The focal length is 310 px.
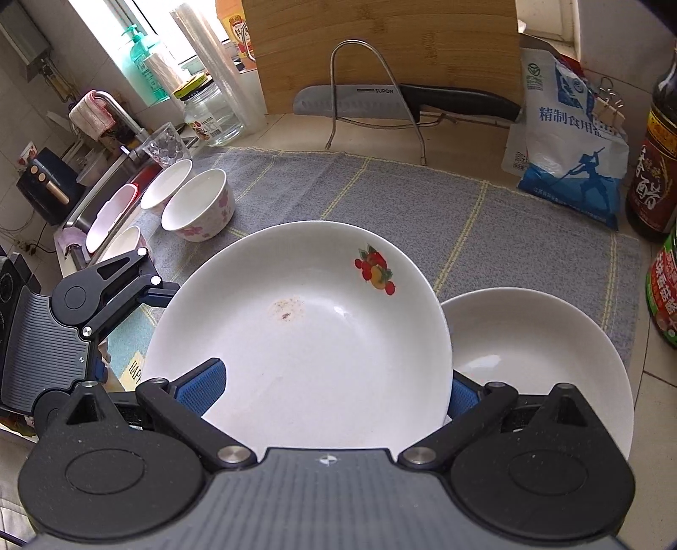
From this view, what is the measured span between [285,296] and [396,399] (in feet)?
0.285

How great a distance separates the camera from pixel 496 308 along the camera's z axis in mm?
192

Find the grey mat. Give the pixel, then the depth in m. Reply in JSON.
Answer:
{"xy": [423, 203], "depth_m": 0.298}

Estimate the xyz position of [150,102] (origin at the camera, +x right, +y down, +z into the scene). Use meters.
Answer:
(-0.565, -0.602, 0.769)

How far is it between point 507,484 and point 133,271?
23.5 cm

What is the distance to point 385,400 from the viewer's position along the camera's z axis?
13.4 cm

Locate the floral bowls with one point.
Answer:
[199,205]

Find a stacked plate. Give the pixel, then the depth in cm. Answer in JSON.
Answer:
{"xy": [533, 347], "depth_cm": 18.6}

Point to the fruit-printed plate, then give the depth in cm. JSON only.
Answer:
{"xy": [305, 334], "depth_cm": 16.7}

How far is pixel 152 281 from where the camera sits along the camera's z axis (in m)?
0.195

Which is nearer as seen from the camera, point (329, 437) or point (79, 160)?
point (329, 437)

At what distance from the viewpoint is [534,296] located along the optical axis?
0.571 ft

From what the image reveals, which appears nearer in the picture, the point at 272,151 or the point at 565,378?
the point at 565,378

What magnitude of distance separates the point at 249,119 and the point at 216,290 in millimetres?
464

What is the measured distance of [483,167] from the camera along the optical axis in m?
0.296

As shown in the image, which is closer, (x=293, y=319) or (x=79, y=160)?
(x=293, y=319)

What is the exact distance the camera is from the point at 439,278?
0.823 feet

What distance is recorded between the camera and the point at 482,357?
0.203 m

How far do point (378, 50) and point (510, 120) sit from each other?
161 mm

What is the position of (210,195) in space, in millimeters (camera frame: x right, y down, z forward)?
(-165, -133, 413)

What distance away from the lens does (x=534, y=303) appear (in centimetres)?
17.6

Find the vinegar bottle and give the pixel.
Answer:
(654,169)
